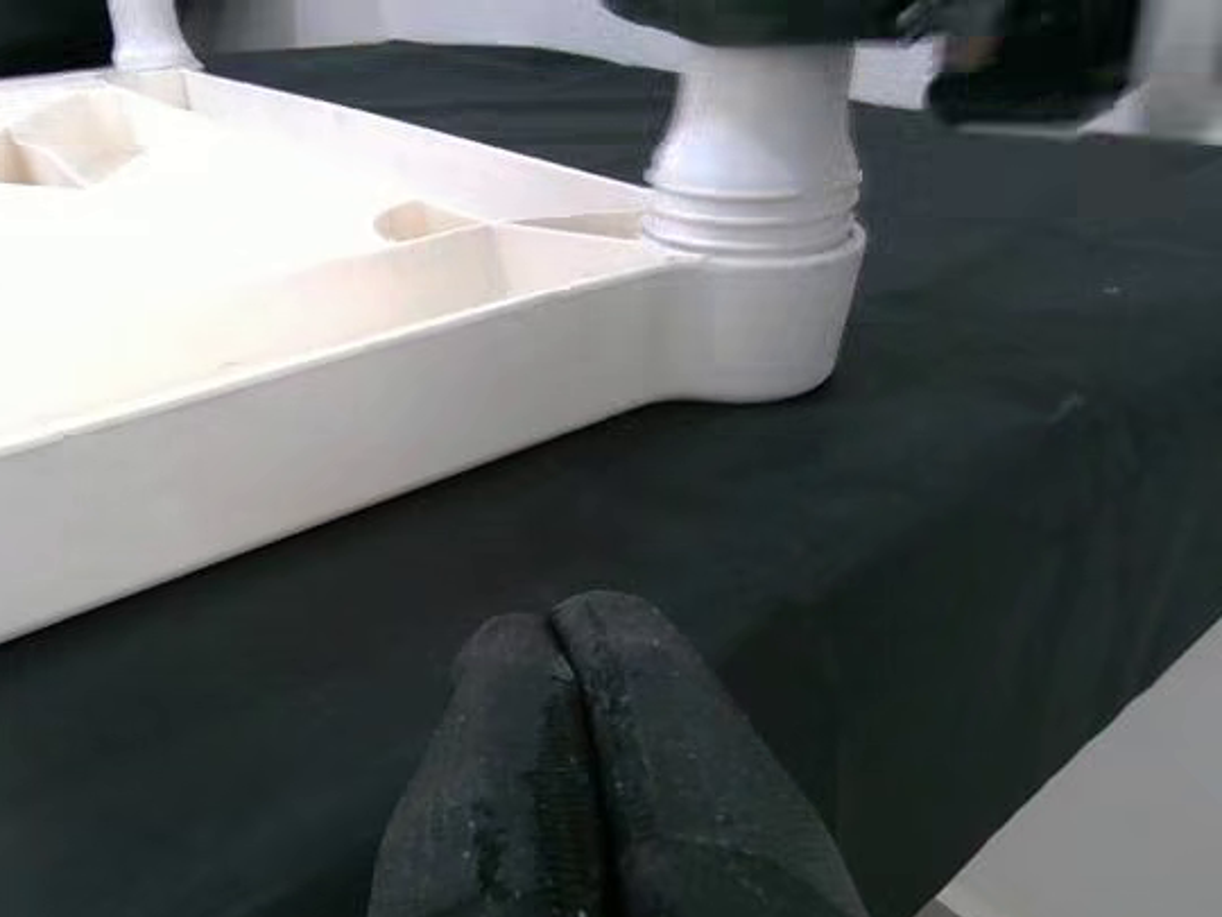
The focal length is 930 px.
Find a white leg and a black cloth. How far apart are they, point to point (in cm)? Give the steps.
White leg: pixel (756, 175), depth ~ 19.9 cm
Black cloth: pixel (73, 854), depth ~ 12.5 cm
Gap across the image ~ 16.7 cm
Depth gap = 19.9 - 12.5 = 7.4 cm
Distance = sqrt(gap across the image**2 + depth gap**2) = sqrt(16.7**2 + 7.4**2) = 18.3 cm
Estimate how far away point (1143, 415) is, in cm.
22.7
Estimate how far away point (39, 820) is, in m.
0.130
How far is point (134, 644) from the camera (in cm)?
16.0
